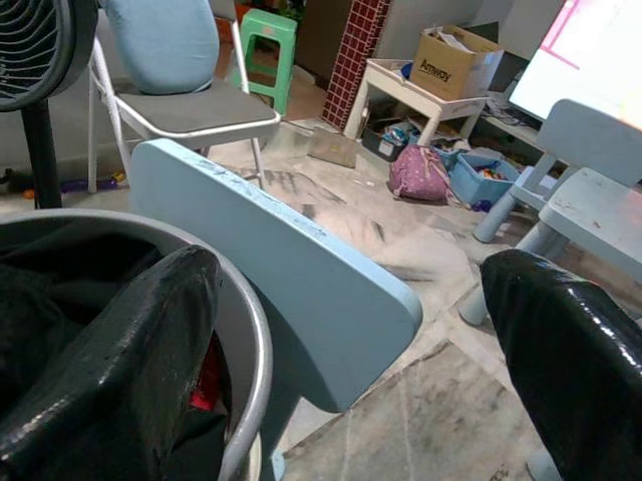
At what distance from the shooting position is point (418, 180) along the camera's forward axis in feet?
5.564

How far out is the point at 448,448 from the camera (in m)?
0.947

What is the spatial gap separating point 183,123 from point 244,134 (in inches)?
6.19

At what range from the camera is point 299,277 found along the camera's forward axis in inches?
16.10

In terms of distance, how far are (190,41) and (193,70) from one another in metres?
0.072

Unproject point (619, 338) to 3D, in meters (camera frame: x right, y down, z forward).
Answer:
(0.047, 0.016, 0.063)

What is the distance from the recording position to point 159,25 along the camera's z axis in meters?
1.001

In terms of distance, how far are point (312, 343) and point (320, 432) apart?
581mm

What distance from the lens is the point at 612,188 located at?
1270 mm

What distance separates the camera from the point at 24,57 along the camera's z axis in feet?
1.671

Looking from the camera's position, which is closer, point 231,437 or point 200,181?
point 231,437

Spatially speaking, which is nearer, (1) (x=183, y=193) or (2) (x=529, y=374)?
(2) (x=529, y=374)

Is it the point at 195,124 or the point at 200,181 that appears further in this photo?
the point at 195,124

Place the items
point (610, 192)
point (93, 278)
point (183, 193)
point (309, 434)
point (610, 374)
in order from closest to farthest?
point (610, 374) → point (93, 278) → point (183, 193) → point (309, 434) → point (610, 192)

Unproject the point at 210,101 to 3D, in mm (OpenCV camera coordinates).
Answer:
(-305, -373, 1106)

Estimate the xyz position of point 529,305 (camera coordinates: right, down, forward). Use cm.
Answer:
(4.2, 1.4, 8.2)

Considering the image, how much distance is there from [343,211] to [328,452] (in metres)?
0.890

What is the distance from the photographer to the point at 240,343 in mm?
394

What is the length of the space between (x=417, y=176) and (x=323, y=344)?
138.9 cm

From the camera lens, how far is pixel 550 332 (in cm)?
7.6

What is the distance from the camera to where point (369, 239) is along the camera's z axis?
4.819 ft

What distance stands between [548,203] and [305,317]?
90.6cm

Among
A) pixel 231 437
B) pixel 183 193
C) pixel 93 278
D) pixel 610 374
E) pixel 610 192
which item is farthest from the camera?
pixel 610 192
